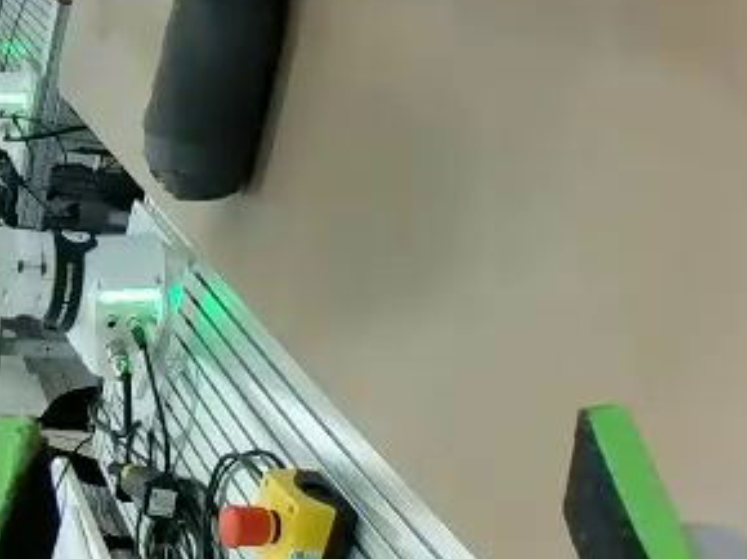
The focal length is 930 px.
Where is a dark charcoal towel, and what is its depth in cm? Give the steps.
Position in the image: (215, 45)
Edge pixels: (163, 37), (279, 62)
Size in pixels = √((279 - 163)² + (62 - 37)²) = 119 px
Real size ≈ 8.2 cm
Depth = focal length · real size / size in pixels = 930 · 8.2 / 119 = 64.1 cm
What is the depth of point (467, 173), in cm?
46.0
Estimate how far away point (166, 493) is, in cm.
103.2
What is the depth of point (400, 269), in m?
0.500
